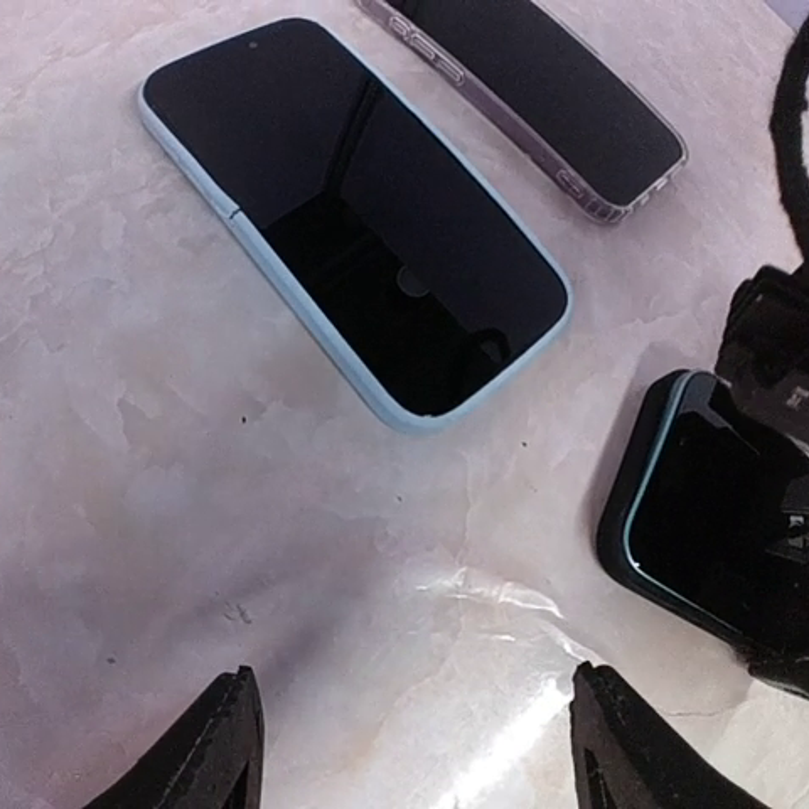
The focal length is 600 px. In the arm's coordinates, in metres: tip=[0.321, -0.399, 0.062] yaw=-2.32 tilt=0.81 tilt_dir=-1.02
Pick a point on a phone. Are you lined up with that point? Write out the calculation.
Phone: at (396, 253)
Where the gripper would land if lowered vertically: (360, 665)
Gap right in the picture ≈ 0.008 m
Gap up in the picture ≈ 0.112 m
Picture right, in the arm's axes = (cos(yaw), sin(yaw)) = (cos(-2.32), sin(-2.32)) = (-0.681, -0.732)
Picture up, in the arm's axes = (-sin(yaw), cos(yaw)) = (0.732, -0.681)
Move = gap right × picture right + gap up × picture up = 0.008 × (-0.681, -0.732) + 0.112 × (0.732, -0.681) = (0.077, -0.082) m
New position = tip + move = (0.321, -0.399) + (0.077, -0.082) = (0.398, -0.481) m
Distance to move = √(0.077² + (-0.082)²) = 0.112 m
Lined up (within 0.02 m)? 0.112 ≥ 0.02, so no
